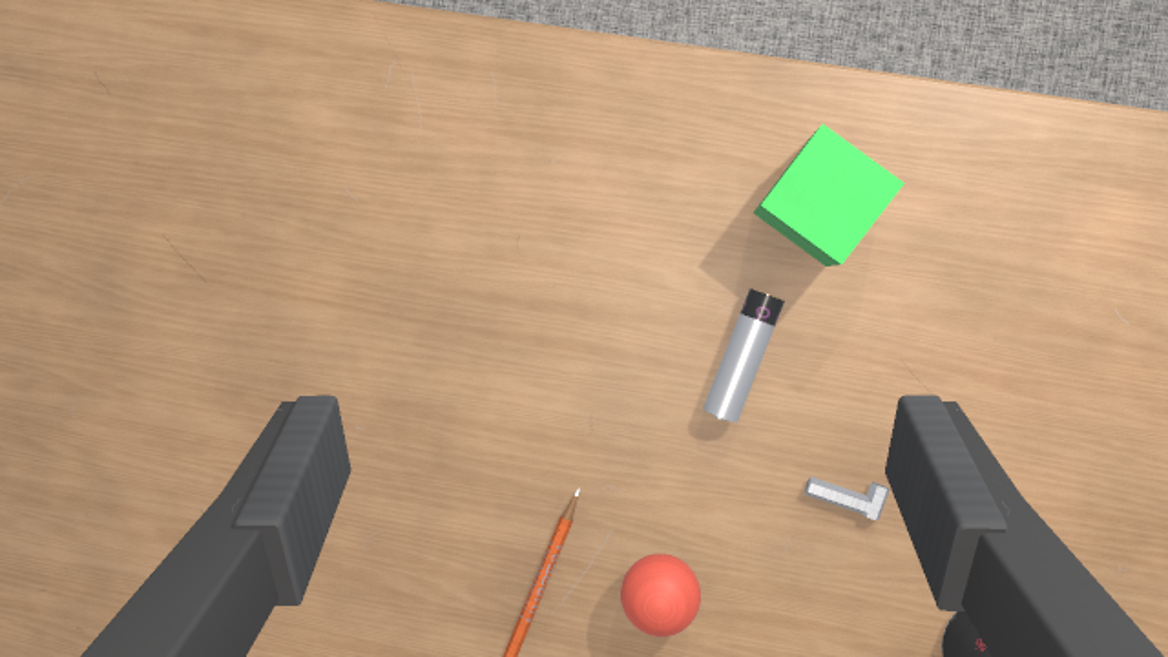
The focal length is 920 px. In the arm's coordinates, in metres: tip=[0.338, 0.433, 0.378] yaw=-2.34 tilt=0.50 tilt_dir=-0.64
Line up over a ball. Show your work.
Ball: at (661, 595)
Spot straight below the gripper: (657, 333)
Gap right in the image ≈ 0.002 m
Gap up in the image ≈ -0.123 m
Image right, in the arm's axes = (cos(yaw), sin(yaw)) = (cos(-2.34), sin(-2.34)) = (-0.696, -0.718)
Image up, in the arm's axes = (-sin(yaw), cos(yaw)) = (0.718, -0.696)
Move = gap right × image right + gap up × image up = 0.002 × (-0.696, -0.718) + (-0.123) × (0.718, -0.696) = (-0.090, 0.084) m
New position = tip + move = (0.338, 0.433) + (-0.090, 0.084) = (0.248, 0.517) m
Distance to move = √((-0.090)² + 0.084²) = 0.123 m
Lined up already (within 0.02 m)? 0.123 ≥ 0.02, so no
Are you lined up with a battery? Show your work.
Battery: at (743, 354)
Spot straight below the gripper: (657, 333)
Gap right in the image ≈ 0.043 m
Gap up in the image ≈ -0.010 m
Image right, in the arm's axes = (cos(yaw), sin(yaw)) = (cos(-2.34), sin(-2.34)) = (-0.696, -0.718)
Image up, in the arm's axes = (-sin(yaw), cos(yaw)) = (0.718, -0.696)
Move = gap right × image right + gap up × image up = 0.043 × (-0.696, -0.718) + (-0.010) × (0.718, -0.696) = (-0.037, -0.024) m
New position = tip + move = (0.338, 0.433) + (-0.037, -0.024) = (0.301, 0.409) m
Distance to move = √((-0.037)² + (-0.024)²) = 0.044 m
Lined up (within 0.02 m)? 0.044 ≥ 0.02, so no
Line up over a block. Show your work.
Block: at (829, 198)
Spot straight below the gripper: (657, 333)
Gap right in the image ≈ 0.079 m
Gap up in the image ≈ 0.064 m
Image right, in the arm's axes = (cos(yaw), sin(yaw)) = (cos(-2.34), sin(-2.34)) = (-0.696, -0.718)
Image up, in the arm's axes = (-sin(yaw), cos(yaw)) = (0.718, -0.696)
Move = gap right × image right + gap up × image up = 0.079 × (-0.696, -0.718) + 0.064 × (0.718, -0.696) = (-0.009, -0.101) m
New position = tip + move = (0.338, 0.433) + (-0.009, -0.101) = (0.329, 0.332) m
Distance to move = √((-0.009)² + (-0.101)²) = 0.101 m
Lined up already (within 0.02 m)? 0.101 ≥ 0.02, so no
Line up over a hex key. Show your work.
Hex key: at (849, 497)
Spot straight below the gripper: (657, 333)
Gap right in the image ≈ 0.096 m
Gap up in the image ≈ -0.081 m
Image right, in the arm's axes = (cos(yaw), sin(yaw)) = (cos(-2.34), sin(-2.34)) = (-0.696, -0.718)
Image up, in the arm's axes = (-sin(yaw), cos(yaw)) = (0.718, -0.696)
Move = gap right × image right + gap up × image up = 0.096 × (-0.696, -0.718) + (-0.081) × (0.718, -0.696) = (-0.125, -0.013) m
New position = tip + move = (0.338, 0.433) + (-0.125, -0.013) = (0.213, 0.420) m
Distance to move = √((-0.125)² + (-0.013)²) = 0.126 m
Lined up already (within 0.02 m)? 0.126 ≥ 0.02, so no
